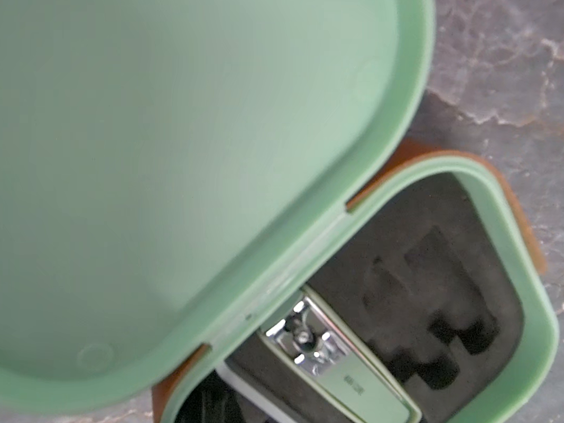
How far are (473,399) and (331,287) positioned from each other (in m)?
0.081

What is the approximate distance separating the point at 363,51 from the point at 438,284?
0.226 feet

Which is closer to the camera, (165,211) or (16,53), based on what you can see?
(16,53)

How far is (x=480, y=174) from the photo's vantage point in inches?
4.07

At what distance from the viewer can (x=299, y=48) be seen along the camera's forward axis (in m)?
0.075

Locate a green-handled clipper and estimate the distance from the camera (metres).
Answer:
(346, 380), 0.115 metres

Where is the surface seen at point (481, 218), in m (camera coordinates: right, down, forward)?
(0.055, 0.002, 0.115)

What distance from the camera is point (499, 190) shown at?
0.107 m

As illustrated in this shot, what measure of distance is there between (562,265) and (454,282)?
0.062 metres

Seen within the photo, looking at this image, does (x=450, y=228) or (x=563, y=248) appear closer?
(x=450, y=228)

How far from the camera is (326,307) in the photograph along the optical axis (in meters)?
0.102

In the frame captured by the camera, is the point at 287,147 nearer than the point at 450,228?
Yes

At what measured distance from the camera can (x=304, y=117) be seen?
0.265 feet

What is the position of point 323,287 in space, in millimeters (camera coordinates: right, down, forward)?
(10, 19, 101)

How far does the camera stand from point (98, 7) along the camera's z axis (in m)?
0.059

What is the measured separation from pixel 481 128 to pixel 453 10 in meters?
0.033

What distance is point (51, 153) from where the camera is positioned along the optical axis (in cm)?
6.4

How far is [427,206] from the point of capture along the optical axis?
4.20 inches
